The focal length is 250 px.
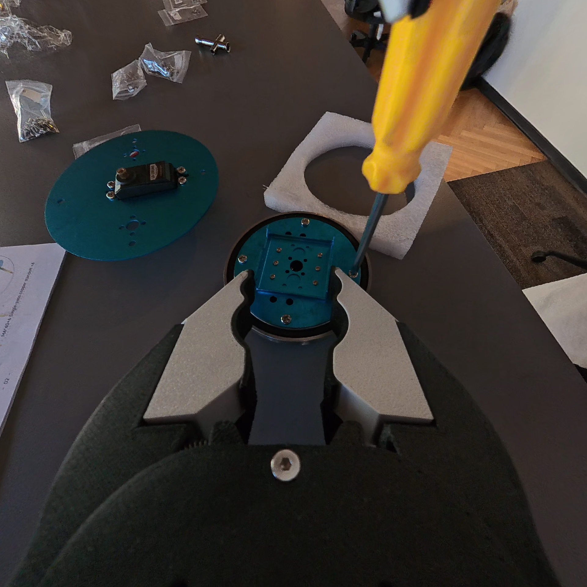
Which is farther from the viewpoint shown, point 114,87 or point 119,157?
point 114,87

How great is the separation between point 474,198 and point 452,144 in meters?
0.55

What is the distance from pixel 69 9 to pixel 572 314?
752mm

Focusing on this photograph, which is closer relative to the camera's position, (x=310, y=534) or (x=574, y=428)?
(x=310, y=534)

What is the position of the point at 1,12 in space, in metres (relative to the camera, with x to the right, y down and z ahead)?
(-0.419, -0.403, 0.352)

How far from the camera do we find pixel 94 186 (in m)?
0.18

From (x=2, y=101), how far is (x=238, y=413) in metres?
0.46

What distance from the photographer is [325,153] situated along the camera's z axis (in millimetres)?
227

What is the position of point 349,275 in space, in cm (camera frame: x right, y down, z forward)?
(3.5, -1.1, 15.4)

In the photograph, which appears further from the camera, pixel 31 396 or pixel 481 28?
pixel 31 396

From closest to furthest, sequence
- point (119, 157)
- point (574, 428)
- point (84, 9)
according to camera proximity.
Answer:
point (574, 428) < point (119, 157) < point (84, 9)

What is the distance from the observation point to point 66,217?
16.7 centimetres

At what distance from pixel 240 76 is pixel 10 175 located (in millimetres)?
253

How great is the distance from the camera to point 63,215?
0.549 feet

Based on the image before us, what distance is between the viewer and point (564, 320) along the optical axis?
0.23 meters

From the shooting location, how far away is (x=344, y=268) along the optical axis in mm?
158

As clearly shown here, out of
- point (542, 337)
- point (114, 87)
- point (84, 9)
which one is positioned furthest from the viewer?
point (84, 9)

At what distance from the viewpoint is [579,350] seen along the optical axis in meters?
0.21

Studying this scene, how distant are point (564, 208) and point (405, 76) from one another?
7.986ft

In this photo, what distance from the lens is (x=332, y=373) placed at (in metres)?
0.07

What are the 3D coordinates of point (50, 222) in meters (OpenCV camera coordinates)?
(-0.163, -0.048, 0.165)

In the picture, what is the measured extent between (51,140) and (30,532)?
12.77 inches

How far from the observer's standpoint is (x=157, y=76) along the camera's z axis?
288mm
